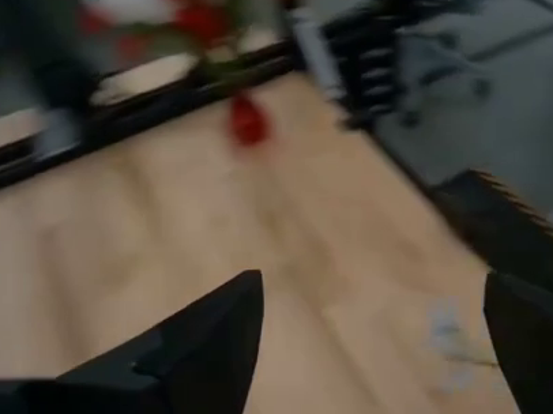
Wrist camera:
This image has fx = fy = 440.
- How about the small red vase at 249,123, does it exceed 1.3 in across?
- yes
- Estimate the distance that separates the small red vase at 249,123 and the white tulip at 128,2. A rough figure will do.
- 11 in
